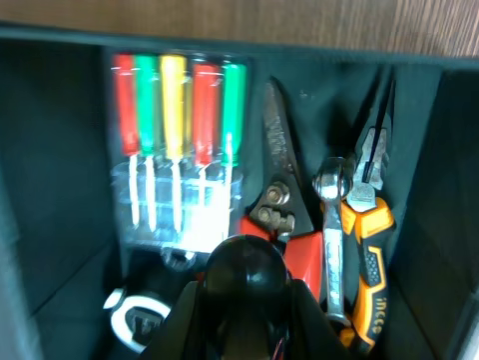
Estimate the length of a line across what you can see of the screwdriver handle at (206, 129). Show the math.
Real size ≈ 5.4 cm
Edges: (206, 64), (206, 165)
Size in the image = 165 - 64 = 101 px
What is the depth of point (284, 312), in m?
0.08
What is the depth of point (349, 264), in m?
0.18
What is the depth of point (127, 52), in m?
0.16
